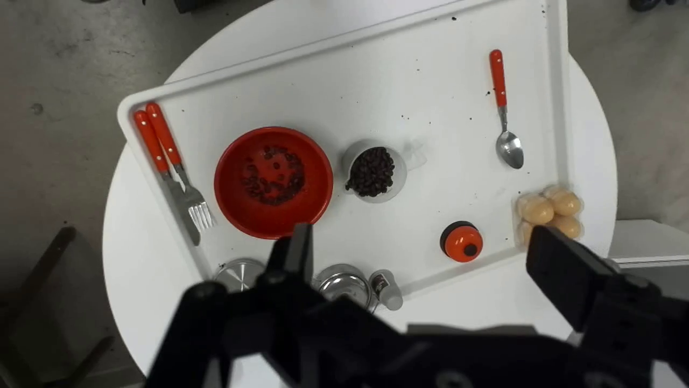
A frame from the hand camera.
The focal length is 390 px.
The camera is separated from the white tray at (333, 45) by 548 millimeters.
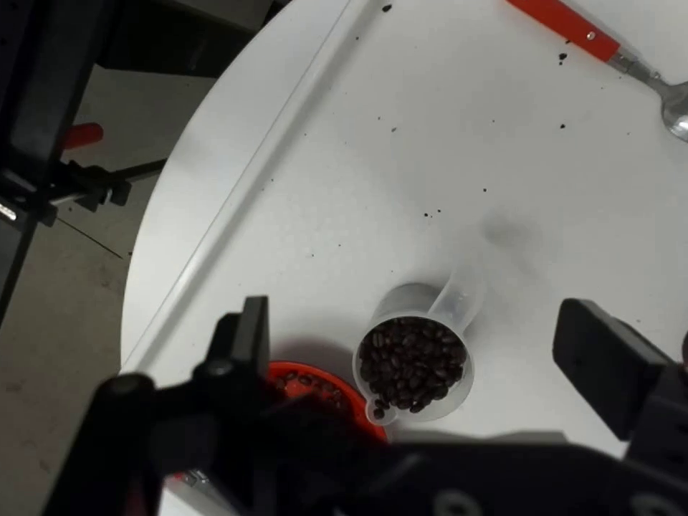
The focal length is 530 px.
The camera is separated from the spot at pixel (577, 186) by 407 millimeters.
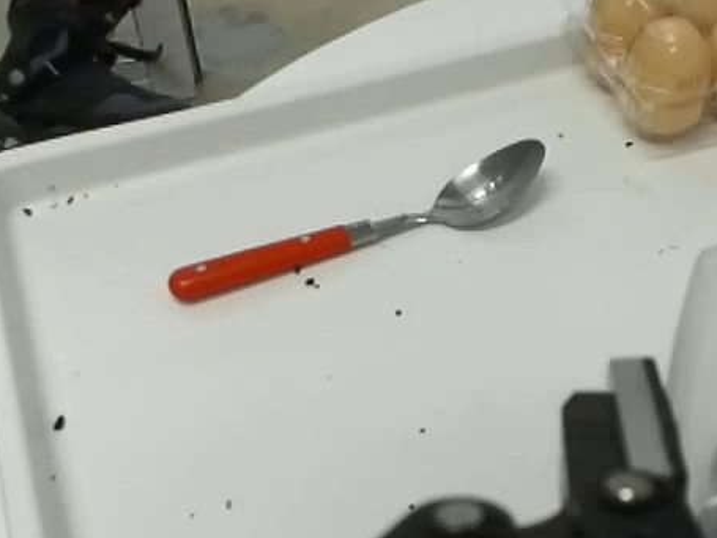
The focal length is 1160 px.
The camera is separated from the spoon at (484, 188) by 565 millimeters.
